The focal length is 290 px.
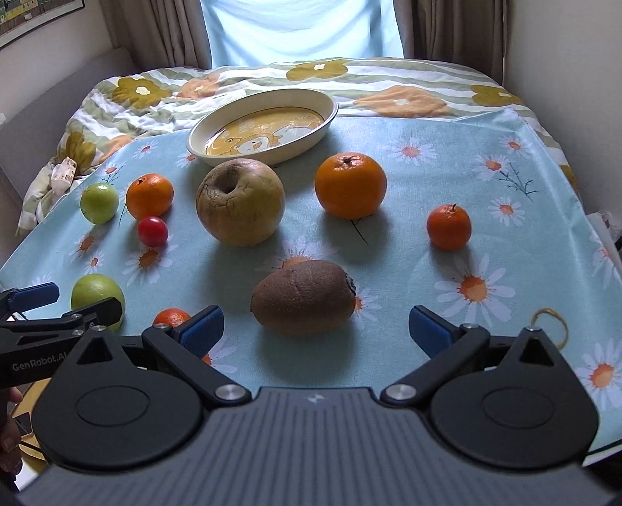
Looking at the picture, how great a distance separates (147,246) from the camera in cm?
26.2

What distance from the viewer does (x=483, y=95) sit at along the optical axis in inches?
30.84

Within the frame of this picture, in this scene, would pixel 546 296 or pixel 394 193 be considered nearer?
pixel 546 296

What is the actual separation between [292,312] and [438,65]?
50.62 inches

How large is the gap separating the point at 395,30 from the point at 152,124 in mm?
1295

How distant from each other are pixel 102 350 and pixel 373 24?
5.622ft

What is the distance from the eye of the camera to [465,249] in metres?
0.21

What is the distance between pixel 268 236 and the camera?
0.741 feet

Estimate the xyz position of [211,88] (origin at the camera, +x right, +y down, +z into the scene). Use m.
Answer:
(-0.464, -0.678, 1.124)

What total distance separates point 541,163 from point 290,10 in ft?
5.11

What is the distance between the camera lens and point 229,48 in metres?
1.43

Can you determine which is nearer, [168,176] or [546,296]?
[546,296]

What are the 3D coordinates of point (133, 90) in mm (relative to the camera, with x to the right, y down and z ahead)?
(-863, -709, 1048)

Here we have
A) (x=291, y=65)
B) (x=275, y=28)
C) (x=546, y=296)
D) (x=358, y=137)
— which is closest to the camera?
(x=546, y=296)

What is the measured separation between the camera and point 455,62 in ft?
3.72

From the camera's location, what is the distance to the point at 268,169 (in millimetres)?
218

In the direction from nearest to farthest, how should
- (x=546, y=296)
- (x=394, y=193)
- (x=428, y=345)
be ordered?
(x=428, y=345), (x=546, y=296), (x=394, y=193)

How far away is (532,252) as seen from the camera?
19.3 centimetres

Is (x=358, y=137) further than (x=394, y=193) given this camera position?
Yes

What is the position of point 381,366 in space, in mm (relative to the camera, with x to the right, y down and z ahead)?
(41, 78, 161)

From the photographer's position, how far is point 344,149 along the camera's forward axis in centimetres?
32.1

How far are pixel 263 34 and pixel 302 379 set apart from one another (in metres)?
1.75

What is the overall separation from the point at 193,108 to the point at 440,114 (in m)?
0.91
